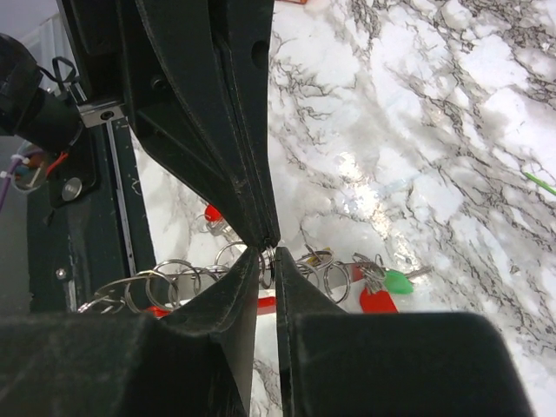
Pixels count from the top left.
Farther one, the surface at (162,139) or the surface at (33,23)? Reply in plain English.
Of the surface at (162,139) and the surface at (33,23), the more distant from the viewpoint is the surface at (33,23).

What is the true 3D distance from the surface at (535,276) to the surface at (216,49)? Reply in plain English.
The vector from the surface at (535,276) to the surface at (216,49) has a length of 249mm.

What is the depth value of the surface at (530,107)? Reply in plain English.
The photo places the surface at (530,107) at a depth of 271mm.

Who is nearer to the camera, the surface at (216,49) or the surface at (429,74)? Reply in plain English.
Between the surface at (216,49) and the surface at (429,74), the one more in the foreground is the surface at (216,49).

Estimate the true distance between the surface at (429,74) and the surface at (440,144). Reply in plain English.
The straight-line distance between the surface at (429,74) and the surface at (440,144) is 74mm.

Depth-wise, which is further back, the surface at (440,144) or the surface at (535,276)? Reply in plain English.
When the surface at (440,144) and the surface at (535,276) are compared by camera distance, the farther is the surface at (440,144).

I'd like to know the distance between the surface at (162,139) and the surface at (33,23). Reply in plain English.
The vector from the surface at (162,139) to the surface at (33,23) has a length of 627mm.

